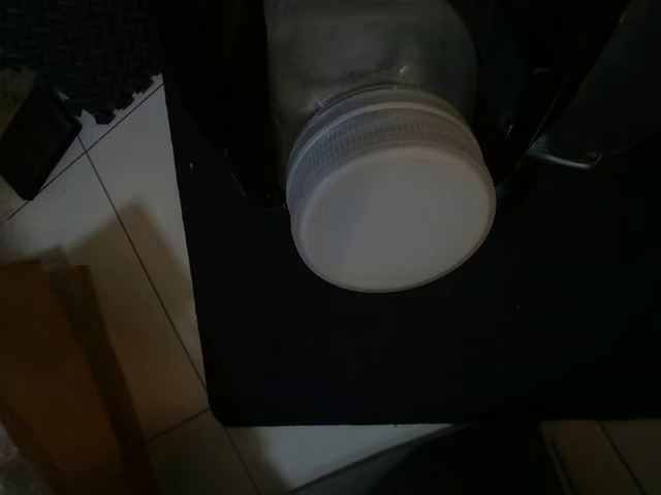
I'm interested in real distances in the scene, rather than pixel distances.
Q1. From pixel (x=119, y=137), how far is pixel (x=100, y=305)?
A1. Around 35.8 cm.

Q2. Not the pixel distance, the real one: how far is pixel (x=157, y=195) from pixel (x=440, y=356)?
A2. Just about 62.1 cm.

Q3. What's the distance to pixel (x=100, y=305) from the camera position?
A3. It's roughly 87.3 cm from the lens.

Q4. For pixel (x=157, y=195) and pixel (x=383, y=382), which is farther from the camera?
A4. Farther: pixel (x=157, y=195)

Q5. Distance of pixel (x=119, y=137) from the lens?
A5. 84.3 cm, roughly.

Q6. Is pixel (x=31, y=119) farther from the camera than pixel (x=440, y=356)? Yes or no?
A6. Yes.

